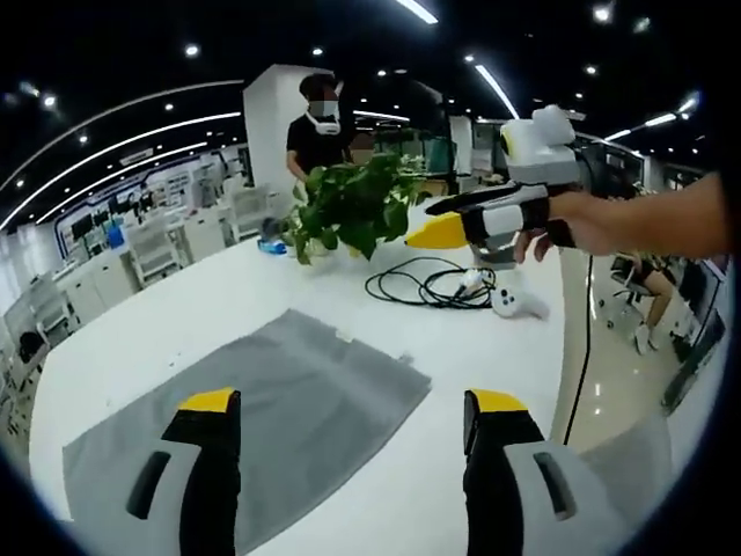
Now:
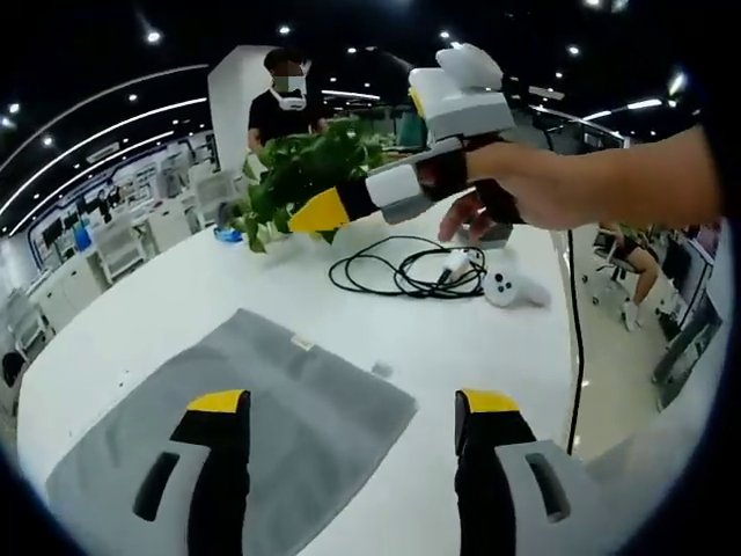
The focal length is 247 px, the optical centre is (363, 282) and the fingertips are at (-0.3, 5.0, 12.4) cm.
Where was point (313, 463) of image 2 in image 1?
[348, 425]
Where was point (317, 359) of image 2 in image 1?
[356, 349]
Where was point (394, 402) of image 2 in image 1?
[414, 381]
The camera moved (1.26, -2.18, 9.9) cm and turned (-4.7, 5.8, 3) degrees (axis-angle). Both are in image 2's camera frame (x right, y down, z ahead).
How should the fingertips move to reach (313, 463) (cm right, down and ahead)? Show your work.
Same point in image 1: (348, 425)
Lens distortion: too large to triangulate
Estimated depth ≈ 20.0 cm
Right of the camera ≈ -5.2 cm
Down from the camera ≈ 18.6 cm
Offset = (right, down, depth) − fingertips = (-5.2, 18.6, 20.0) − (-0.3, 5.0, 12.4) = (-4.9, 13.6, 7.6) cm
Would the fingertips close on that exact spot? no
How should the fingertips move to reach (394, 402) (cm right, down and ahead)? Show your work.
Same point in image 1: (414, 381)
Lens distortion: small
With the camera's turn undone = (414, 381) rotated by (4.7, -5.8, -3) degrees = (392, 355)
Disparity in y = 355 − 402 = -47 px
Pixels from centre = 355 − 282 = 73 px
Depth = (focal length × move down − pixels from centre × move ahead) / disparity = (247 × (-2.18) − 73 × 9.9) / (-47) = (-538.46 − 722.7) / (-47) = -1261.16 / (-47) = 26.8 cm
Right of the camera ≈ 3.7 cm
Down from the camera ≈ 14.3 cm
Offset = (right, down, depth) − fingertips = (3.7, 14.3, 26.8) − (-0.3, 5.0, 12.4) = (4.0, 9.3, 14.4) cm
Would the fingertips close on that exact spot? no
